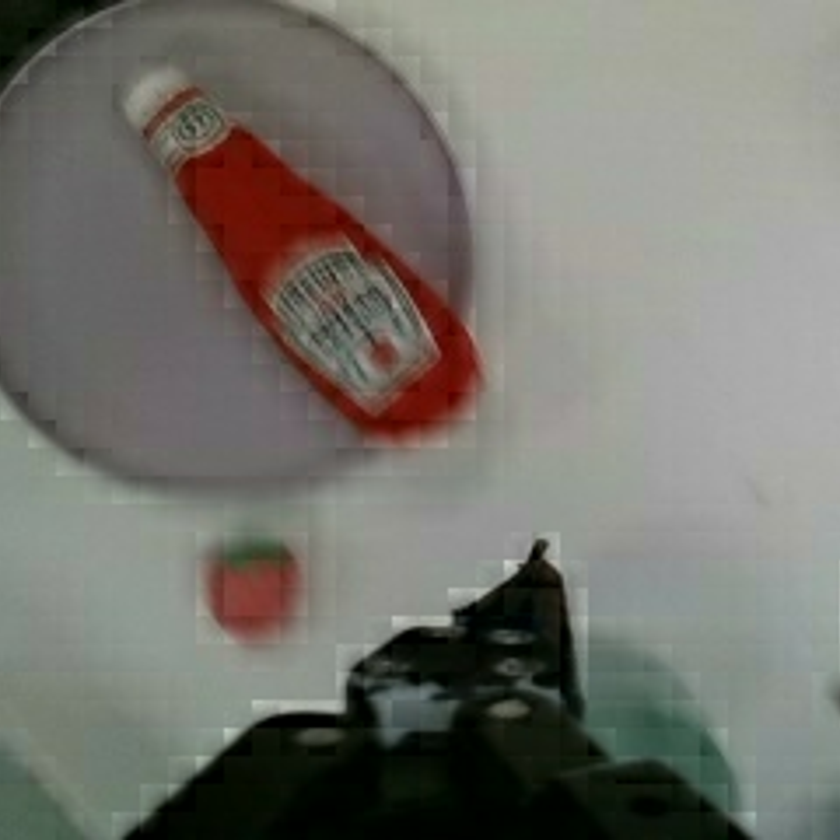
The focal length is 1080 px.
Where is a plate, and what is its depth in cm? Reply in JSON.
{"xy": [99, 316], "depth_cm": 50.4}
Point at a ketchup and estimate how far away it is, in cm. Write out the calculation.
Pixel: (309, 306)
Edge pixels: (128, 91), (452, 416)
Size in the image = sqrt((452 - 128)^2 + (416 - 91)^2) = 459 px
Physical size ≈ 21.0 cm
Depth = focal length * physical size / size in the image = 1080 * 21.0 / 459 = 49.4 cm
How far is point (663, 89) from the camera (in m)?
0.517
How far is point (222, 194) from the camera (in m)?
0.484
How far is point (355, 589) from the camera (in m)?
0.529
